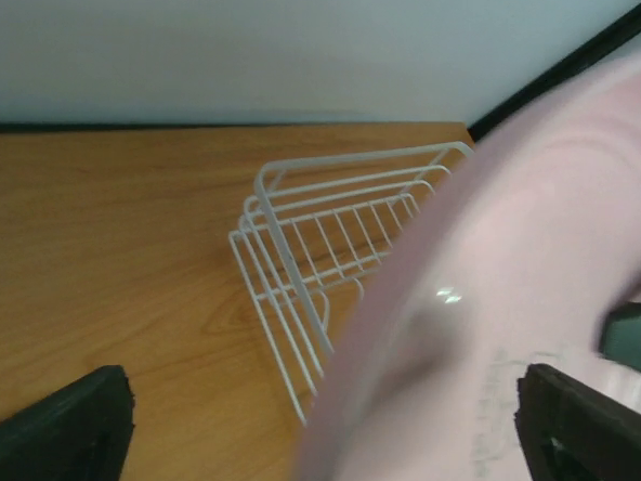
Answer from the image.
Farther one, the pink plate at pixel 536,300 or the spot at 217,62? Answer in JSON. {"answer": "spot at 217,62"}
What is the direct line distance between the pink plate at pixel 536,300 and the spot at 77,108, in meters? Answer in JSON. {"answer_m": 0.385}
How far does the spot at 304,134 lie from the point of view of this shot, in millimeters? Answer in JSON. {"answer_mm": 521}
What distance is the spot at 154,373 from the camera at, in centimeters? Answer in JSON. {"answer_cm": 31.9}
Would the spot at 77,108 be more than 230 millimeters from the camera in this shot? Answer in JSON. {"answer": true}
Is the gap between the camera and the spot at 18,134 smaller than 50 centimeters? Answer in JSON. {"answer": true}
